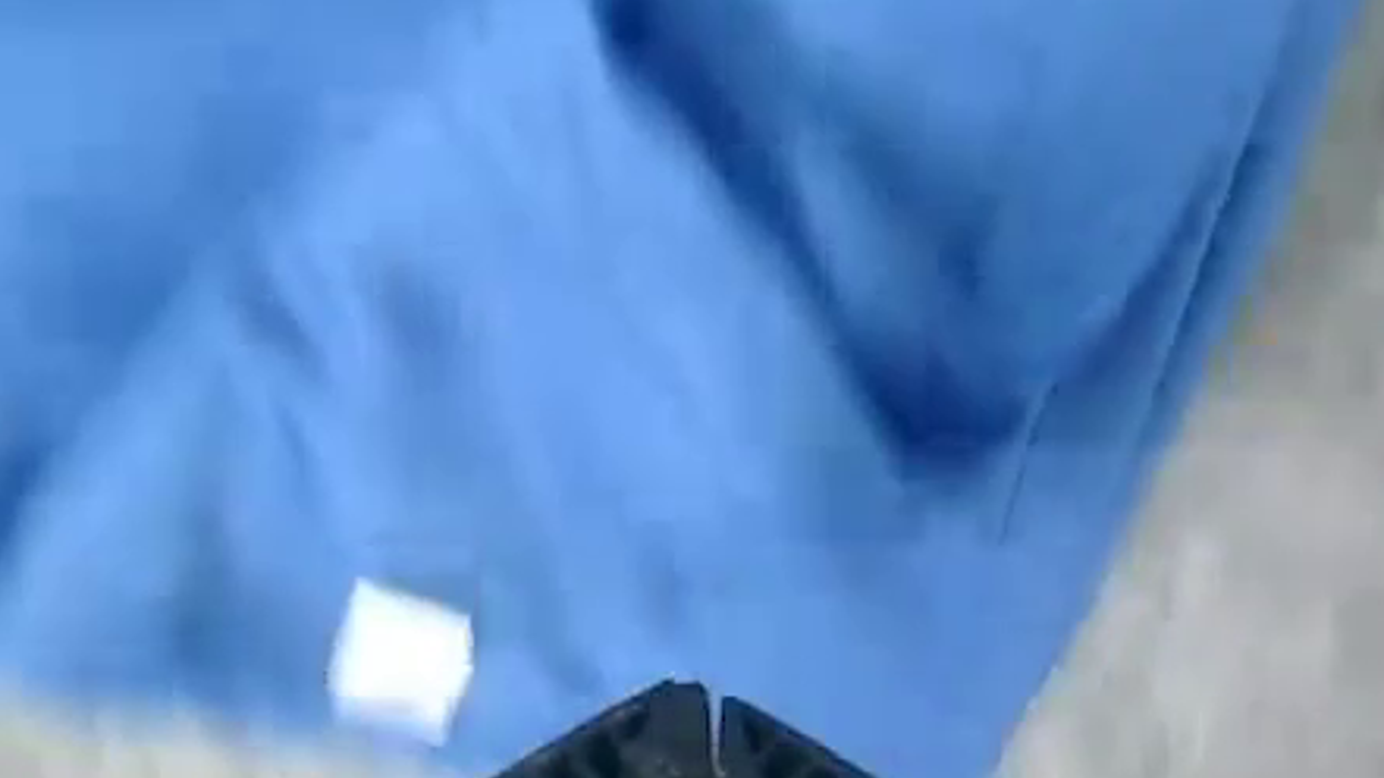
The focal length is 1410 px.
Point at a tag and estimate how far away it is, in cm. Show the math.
Position in the image: (403, 654)
Edge pixels: (337, 643), (467, 679)
Size in pixels = sqrt((467 - 337)^2 + (679 - 643)^2) = 135 px
Real size ≈ 1.7 cm
Distance from the camera = focal length * real size / size in pixels = 1410 * 1.7 / 135 = 17.8 cm
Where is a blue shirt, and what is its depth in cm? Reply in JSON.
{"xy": [560, 155], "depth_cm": 15.7}
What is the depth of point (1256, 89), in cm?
14.8
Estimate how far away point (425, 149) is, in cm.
15.9
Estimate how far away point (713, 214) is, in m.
0.156
